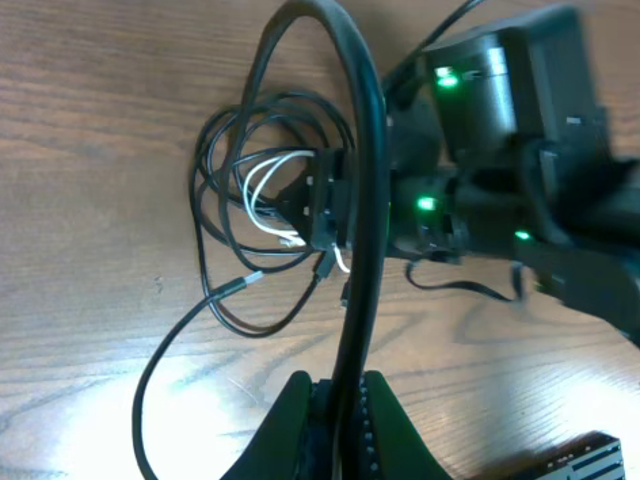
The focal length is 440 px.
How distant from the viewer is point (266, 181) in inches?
16.59

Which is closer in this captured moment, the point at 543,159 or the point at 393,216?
the point at 543,159

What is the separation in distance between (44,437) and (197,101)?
0.30m

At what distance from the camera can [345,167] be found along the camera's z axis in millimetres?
283

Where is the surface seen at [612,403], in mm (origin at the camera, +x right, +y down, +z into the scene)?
(397, 222, 576)

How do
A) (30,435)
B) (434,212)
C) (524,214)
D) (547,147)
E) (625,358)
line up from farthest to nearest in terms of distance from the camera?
(625,358)
(30,435)
(434,212)
(524,214)
(547,147)

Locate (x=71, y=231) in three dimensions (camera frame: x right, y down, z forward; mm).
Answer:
(-199, -7, 359)

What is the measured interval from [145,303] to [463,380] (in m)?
0.34

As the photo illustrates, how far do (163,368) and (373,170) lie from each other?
1.170ft

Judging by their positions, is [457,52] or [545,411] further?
[545,411]

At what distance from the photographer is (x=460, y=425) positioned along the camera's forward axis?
48.4 centimetres

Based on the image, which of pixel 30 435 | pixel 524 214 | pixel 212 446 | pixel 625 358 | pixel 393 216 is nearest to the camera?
pixel 524 214

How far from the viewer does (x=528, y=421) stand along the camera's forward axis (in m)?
0.52

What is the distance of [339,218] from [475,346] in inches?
12.01

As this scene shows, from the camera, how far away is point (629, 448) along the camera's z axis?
1.909ft

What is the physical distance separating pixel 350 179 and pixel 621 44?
61.8cm

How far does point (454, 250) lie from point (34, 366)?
324 mm

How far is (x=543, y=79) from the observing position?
0.17 m

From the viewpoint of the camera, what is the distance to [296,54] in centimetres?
44.2

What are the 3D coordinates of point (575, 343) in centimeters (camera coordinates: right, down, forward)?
(33.4, 13.6, 55.9)

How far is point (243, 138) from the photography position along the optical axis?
400 millimetres

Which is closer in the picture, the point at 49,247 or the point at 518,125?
the point at 518,125

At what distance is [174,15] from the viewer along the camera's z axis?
40.0 cm
